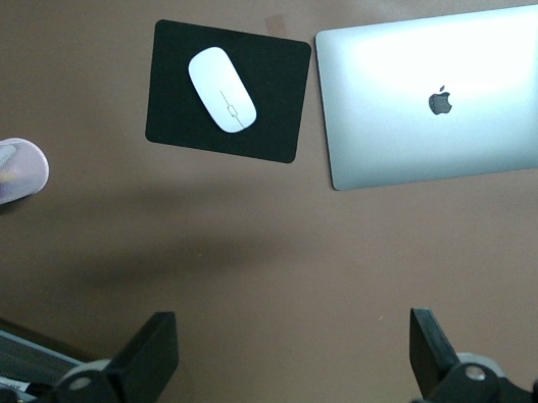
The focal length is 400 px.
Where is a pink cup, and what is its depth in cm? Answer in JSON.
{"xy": [13, 174], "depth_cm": 51.4}
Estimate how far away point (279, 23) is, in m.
0.51
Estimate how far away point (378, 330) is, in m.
0.58
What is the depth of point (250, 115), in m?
0.52
